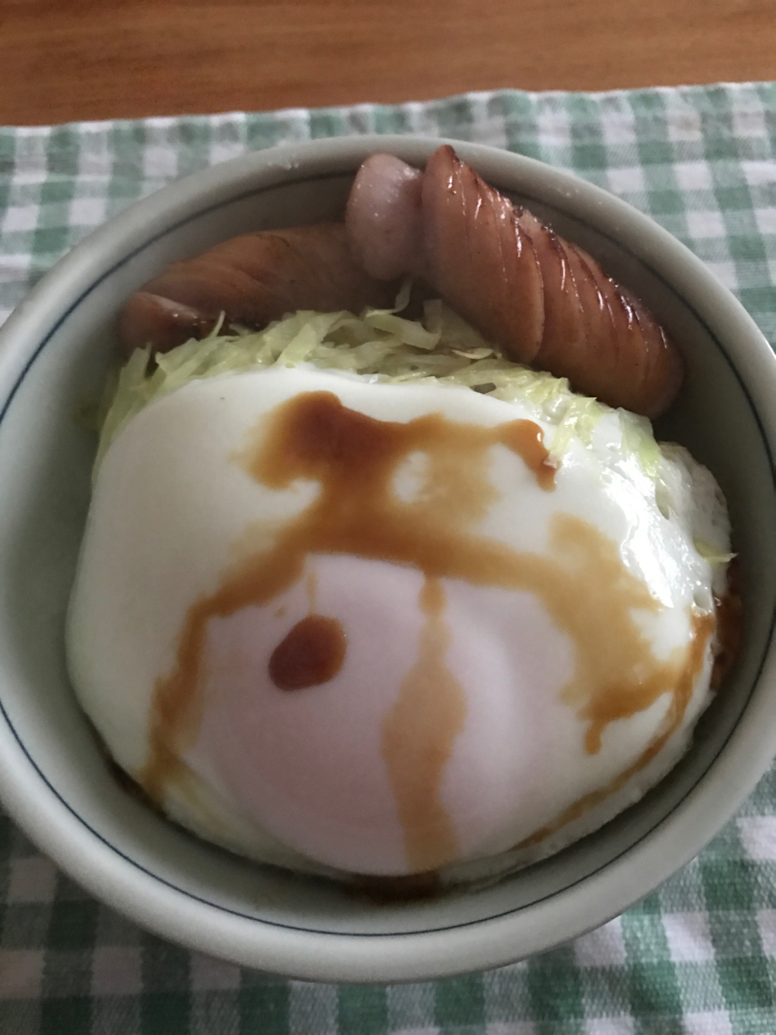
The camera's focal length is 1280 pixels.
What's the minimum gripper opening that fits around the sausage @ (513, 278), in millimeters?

21 mm wide.

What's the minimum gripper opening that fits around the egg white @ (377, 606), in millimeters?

101 mm wide.

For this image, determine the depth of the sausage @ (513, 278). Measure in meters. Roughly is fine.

The depth is 0.22 m.

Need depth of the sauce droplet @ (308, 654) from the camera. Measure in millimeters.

Estimated at 194 mm.

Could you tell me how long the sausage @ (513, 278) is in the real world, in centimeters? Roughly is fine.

close to 7 cm

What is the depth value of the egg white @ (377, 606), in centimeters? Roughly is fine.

Maybe 20 cm.

